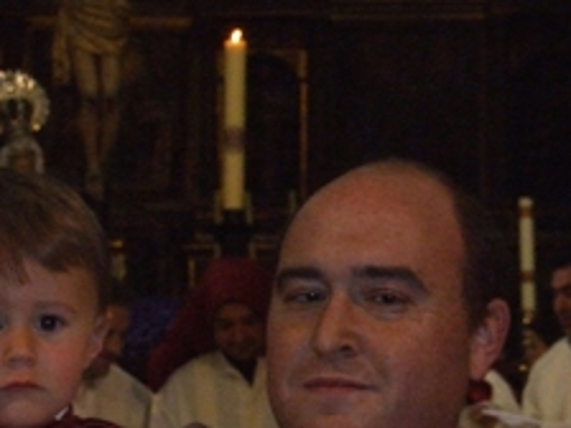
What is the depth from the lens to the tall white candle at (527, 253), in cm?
647.3
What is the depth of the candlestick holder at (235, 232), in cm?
530.9
